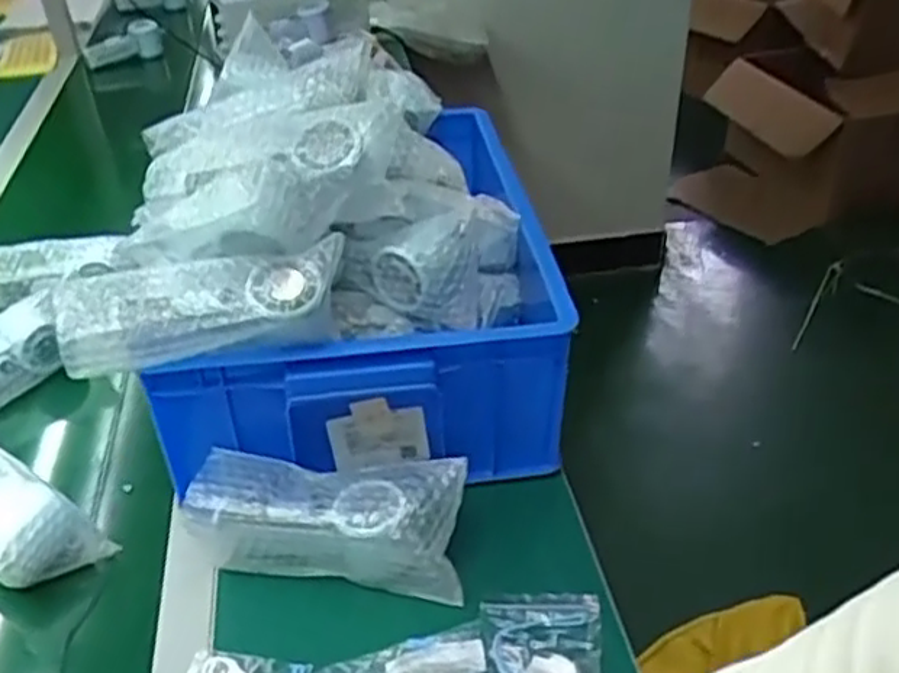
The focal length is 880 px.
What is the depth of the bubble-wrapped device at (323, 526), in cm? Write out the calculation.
Edges: (181, 508), (457, 519)
Real size: about 21.8 cm
Size in pixels = sqrt((457 - 181)^2 + (519 - 508)^2) = 276 px
Depth = focal length * real size / size in pixels = 880 * 21.8 / 276 = 69.5 cm
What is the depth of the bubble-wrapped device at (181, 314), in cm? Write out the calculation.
Edges: (54, 328), (334, 279)
Real size: about 20.9 cm
Size in pixels = sqrt((334 - 54)^2 + (328 - 279)^2) = 284 px
Depth = focal length * real size / size in pixels = 880 * 20.9 / 284 = 64.8 cm
